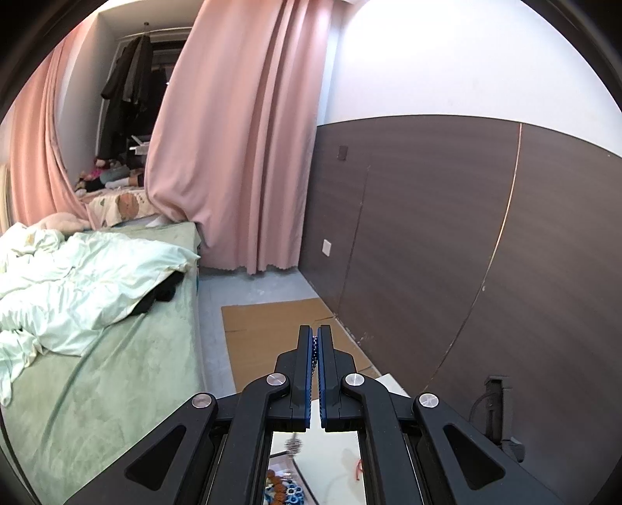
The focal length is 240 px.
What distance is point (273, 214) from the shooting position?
166.1 centimetres

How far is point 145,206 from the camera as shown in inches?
52.10

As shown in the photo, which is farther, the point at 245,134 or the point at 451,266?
the point at 245,134

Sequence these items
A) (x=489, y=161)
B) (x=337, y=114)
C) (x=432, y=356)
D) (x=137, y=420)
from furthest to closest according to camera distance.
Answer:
(x=337, y=114), (x=432, y=356), (x=489, y=161), (x=137, y=420)

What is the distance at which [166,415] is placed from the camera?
0.350 meters

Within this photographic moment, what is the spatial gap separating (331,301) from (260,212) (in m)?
0.779

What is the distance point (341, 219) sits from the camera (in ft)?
4.541

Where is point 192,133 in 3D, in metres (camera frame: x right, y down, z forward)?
(-0.738, -0.837, 1.157)

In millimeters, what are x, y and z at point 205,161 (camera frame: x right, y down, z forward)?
(-685, -692, 1296)

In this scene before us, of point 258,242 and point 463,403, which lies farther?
point 258,242

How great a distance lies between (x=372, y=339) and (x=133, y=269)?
110.9 cm

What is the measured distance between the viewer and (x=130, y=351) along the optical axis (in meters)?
0.463

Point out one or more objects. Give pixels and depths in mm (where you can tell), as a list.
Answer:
- green bed (116, 369)
- table (330, 458): 343 mm
- thin silver chain (315, 342)

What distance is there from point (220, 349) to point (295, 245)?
3.285 feet

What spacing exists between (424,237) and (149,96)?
7.894 feet

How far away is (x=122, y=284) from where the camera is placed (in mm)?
596

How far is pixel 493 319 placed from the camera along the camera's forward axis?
23.22 inches

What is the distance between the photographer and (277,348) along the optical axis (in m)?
1.193
